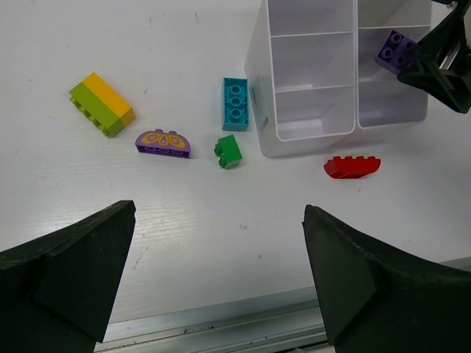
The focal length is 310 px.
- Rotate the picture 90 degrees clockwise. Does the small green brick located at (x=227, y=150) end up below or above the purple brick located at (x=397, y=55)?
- Above
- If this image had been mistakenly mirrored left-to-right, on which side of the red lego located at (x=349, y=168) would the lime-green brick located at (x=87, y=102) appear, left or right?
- Right
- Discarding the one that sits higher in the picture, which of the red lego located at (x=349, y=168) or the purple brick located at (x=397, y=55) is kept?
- The red lego
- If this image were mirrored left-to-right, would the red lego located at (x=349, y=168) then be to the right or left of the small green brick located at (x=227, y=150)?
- Left
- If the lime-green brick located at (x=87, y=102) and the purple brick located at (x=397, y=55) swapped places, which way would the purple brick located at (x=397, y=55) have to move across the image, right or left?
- Left
